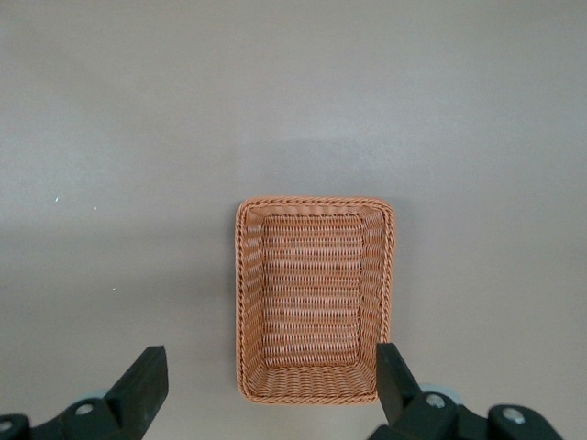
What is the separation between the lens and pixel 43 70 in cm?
57.1

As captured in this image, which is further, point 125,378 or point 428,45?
point 428,45

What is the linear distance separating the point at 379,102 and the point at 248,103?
21.3 cm

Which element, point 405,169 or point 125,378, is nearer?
point 125,378

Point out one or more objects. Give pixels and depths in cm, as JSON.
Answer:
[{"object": "basket", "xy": [274, 386], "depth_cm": 60.6}]

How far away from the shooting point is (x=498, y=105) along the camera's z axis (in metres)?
0.575

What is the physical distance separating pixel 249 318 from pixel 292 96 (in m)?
0.369

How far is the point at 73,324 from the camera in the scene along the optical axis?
0.623 meters

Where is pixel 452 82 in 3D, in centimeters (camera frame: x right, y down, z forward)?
(25.4, -22.6, 57.1)

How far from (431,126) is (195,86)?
0.390 meters

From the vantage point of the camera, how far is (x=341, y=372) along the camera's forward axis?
61.8 cm

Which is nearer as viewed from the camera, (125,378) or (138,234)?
(125,378)

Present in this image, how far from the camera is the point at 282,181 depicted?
0.593 meters

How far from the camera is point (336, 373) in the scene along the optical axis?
618mm

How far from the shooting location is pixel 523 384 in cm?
63.4

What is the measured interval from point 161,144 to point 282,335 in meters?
0.384

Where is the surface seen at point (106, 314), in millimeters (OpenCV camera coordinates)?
(-333, 165, 621)

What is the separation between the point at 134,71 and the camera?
572 mm
